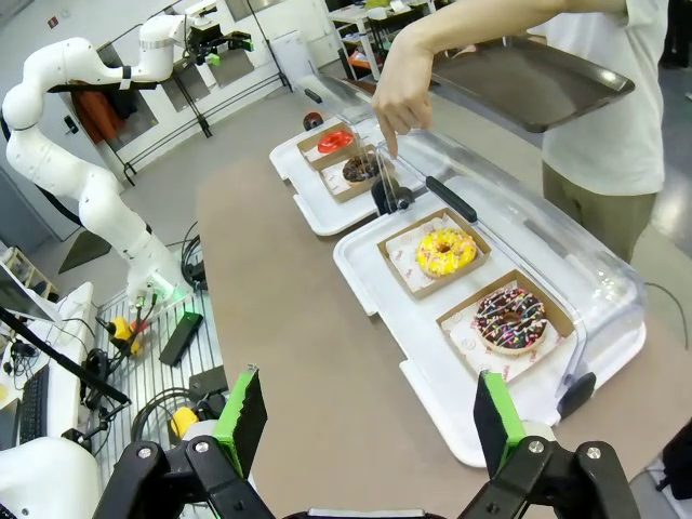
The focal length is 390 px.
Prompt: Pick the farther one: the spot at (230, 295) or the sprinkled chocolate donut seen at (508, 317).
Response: Probably the spot at (230, 295).

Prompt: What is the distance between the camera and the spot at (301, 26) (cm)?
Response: 367.8 cm.

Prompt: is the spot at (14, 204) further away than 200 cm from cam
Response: Yes.

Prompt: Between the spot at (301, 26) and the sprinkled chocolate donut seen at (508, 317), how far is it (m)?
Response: I'd say 4.246 m.

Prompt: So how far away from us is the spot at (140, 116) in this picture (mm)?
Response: 3746 mm from the camera.

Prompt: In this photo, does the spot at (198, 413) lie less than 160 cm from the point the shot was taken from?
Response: Yes.

